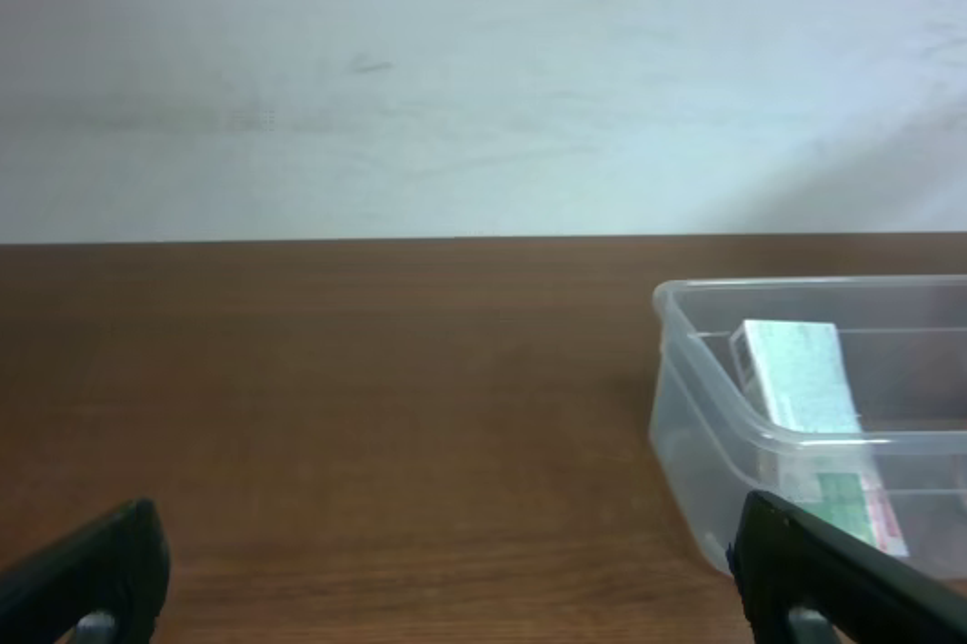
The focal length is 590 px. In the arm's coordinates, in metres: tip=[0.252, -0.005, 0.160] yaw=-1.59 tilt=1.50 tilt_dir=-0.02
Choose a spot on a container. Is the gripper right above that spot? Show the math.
Container: pixel (929, 326)
Spot straight below the gripper: below the image
Offset right in the image ≈ 0.283 m
Offset up in the image ≈ 0.232 m
Image right, in the arm's axes = (cos(yaw), sin(yaw)) = (cos(-1.59), sin(-1.59)) = (-0.019, -1.000)
Image up, in the arm's axes = (-sin(yaw), cos(yaw)) = (1.000, -0.019)
Move = offset right × image right + offset up × image up = 0.283 × (-0.019, -1.000) + 0.232 × (1.000, -0.019) = (0.227, -0.287) m
New position = tip + move = (0.252, -0.005) + (0.227, -0.287) = (0.479, -0.292) m
Distance to move = √(0.227² + (-0.287)²) = 0.366 m
Lined up (within 0.02 m)? 0.366 ≥ 0.02, so no
